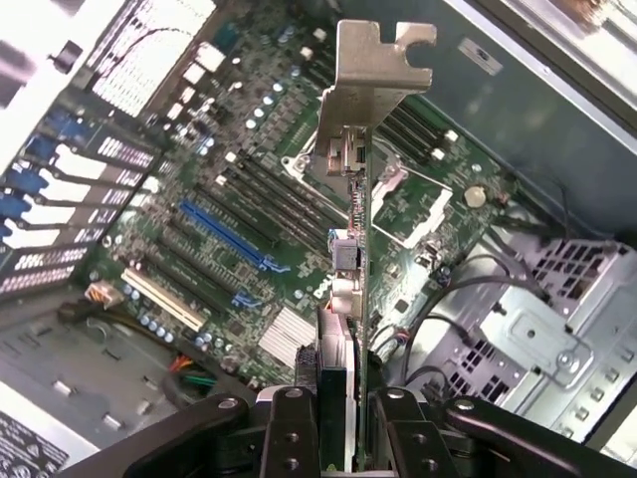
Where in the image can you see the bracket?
(374, 91)

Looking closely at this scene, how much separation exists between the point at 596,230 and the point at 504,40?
23.1cm

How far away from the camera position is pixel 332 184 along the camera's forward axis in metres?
0.36

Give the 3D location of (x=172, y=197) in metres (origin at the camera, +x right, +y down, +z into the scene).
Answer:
(-0.135, -0.043, 0.363)

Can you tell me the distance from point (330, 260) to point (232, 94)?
0.583ft

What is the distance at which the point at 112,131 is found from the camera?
10.66 inches

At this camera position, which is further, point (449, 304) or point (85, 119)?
point (449, 304)

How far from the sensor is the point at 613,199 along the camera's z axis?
289mm

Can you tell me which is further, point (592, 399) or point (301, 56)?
point (301, 56)

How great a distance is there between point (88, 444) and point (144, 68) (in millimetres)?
255

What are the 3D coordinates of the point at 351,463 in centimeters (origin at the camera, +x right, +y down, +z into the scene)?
(1.0, 6.6, 11.7)

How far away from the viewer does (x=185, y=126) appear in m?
0.36

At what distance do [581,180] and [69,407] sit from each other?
15.30 inches

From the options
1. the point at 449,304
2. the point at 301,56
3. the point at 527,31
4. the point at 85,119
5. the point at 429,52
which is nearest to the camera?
the point at 527,31

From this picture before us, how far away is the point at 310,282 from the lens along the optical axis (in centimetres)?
36.9

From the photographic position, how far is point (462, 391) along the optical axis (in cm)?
35.2

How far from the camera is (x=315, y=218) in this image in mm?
365

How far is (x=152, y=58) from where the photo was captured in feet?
0.95
